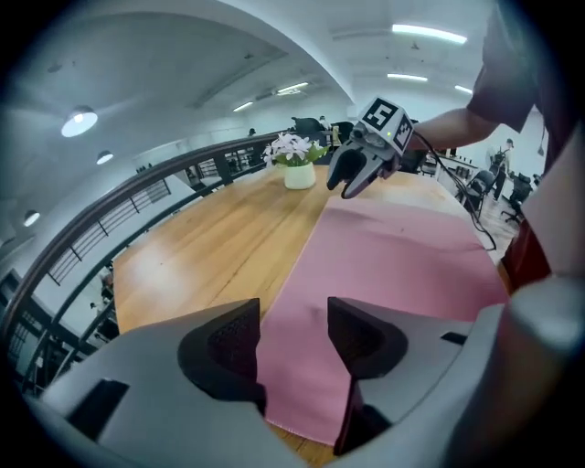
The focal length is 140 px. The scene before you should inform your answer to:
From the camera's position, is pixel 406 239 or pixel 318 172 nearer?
pixel 406 239

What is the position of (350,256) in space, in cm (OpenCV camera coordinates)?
(9.0, 3.8, 20.4)

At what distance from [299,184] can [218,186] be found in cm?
62.4

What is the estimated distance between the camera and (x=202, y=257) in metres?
0.243

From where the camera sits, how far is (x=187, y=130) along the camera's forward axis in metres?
4.435

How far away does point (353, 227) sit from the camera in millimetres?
263

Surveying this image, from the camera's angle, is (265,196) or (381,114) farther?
(265,196)

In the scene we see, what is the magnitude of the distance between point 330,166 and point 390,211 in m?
0.183

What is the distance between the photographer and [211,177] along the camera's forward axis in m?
5.709

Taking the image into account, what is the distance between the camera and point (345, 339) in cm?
6.9

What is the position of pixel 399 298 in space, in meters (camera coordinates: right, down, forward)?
(0.133, 0.083, 0.136)

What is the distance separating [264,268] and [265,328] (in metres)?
0.091

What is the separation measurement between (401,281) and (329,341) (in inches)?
4.89

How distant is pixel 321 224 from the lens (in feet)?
0.928

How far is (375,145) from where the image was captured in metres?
0.205

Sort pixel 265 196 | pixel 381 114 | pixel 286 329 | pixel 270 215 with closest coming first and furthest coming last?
pixel 286 329
pixel 381 114
pixel 270 215
pixel 265 196

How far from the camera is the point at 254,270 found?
0.207 metres

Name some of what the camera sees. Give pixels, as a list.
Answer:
- dark curved railing (136, 187)
